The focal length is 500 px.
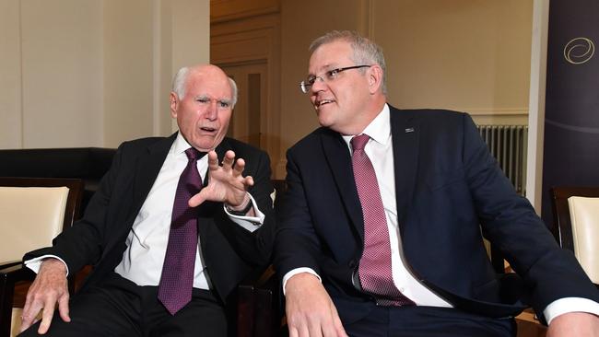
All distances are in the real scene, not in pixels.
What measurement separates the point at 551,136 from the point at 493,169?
7.52 ft

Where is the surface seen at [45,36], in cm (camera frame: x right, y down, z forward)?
(-243, -127, 483)

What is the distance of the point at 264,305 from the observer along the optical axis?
1418mm

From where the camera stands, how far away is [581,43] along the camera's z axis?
11.1 ft

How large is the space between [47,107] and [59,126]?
0.22 meters

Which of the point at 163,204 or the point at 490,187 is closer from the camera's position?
the point at 490,187

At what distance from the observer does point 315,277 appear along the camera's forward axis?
1463 millimetres

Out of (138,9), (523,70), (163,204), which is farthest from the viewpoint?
(523,70)

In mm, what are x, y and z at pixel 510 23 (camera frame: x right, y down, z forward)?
(2396, -1644, 5715)

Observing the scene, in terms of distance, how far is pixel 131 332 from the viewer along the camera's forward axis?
64.6 inches

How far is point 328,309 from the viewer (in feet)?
4.33

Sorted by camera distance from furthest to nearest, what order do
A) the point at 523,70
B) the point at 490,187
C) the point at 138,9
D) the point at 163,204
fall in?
the point at 523,70 → the point at 138,9 → the point at 163,204 → the point at 490,187

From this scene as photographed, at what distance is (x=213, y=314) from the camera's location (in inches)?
64.9

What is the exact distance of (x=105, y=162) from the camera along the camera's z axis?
4781 millimetres

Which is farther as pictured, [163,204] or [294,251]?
[163,204]

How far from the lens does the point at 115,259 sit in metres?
1.83

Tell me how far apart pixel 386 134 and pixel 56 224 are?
1.30m

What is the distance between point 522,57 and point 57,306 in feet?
18.2

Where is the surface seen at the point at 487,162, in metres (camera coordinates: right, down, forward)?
(0.58, -0.02, 1.57)

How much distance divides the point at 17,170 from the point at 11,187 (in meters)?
2.56

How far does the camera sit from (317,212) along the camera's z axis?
1.67m

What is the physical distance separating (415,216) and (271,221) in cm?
50
